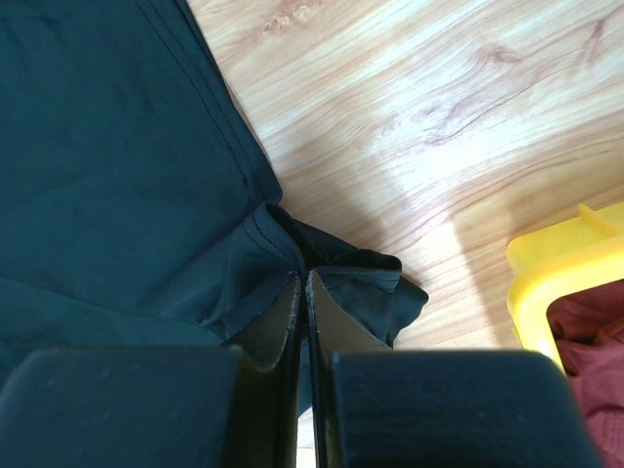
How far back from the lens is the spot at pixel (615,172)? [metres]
0.183 meters from the camera.
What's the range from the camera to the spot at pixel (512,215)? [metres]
Its depth is about 0.198 meters.
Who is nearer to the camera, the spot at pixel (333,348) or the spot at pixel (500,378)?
The spot at pixel (500,378) is nearer the lens.
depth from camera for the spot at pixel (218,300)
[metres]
It's about 0.241 meters away.
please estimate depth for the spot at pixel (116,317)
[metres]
Roughly 0.261 meters.
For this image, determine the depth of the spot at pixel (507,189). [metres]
Roughly 0.193 meters.
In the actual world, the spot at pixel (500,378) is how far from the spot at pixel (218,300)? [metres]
About 0.224 meters.
